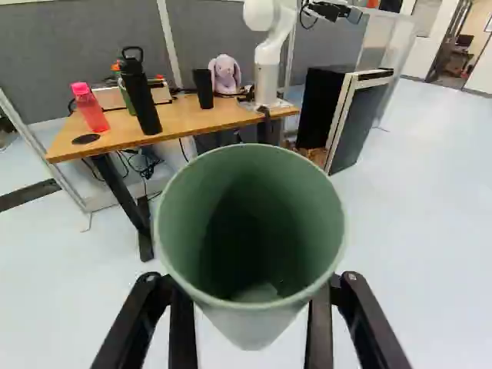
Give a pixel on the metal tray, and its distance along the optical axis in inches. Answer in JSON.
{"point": null, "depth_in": null}
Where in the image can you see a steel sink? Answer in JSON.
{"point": null}
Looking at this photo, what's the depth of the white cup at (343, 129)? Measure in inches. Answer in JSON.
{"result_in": null}
Find a green cup and give the pixel. Answer in JSON.
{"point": [250, 231]}
